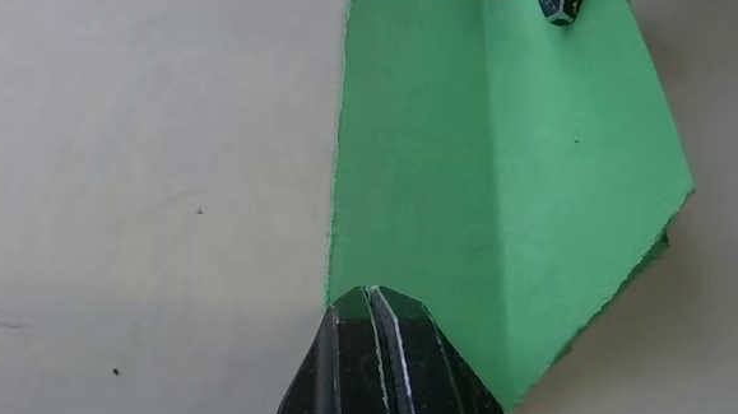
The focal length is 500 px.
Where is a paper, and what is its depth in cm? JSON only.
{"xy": [513, 173], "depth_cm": 11.2}
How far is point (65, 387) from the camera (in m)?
0.096
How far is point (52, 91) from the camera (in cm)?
12.9
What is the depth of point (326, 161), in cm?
11.7
